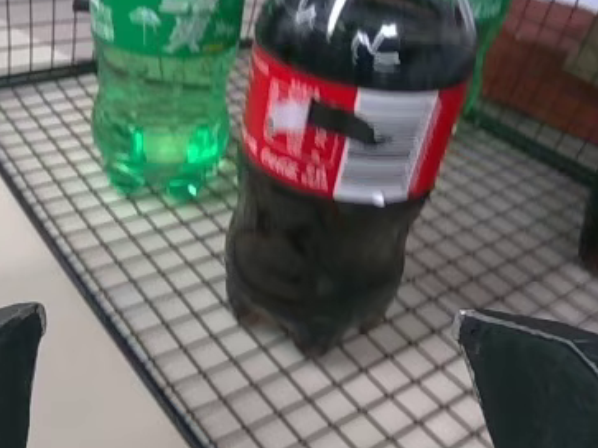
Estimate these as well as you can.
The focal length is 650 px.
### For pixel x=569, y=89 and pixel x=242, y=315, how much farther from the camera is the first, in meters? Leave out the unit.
0.154

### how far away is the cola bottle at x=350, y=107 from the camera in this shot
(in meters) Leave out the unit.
0.183

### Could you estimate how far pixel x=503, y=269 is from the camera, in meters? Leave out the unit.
0.303

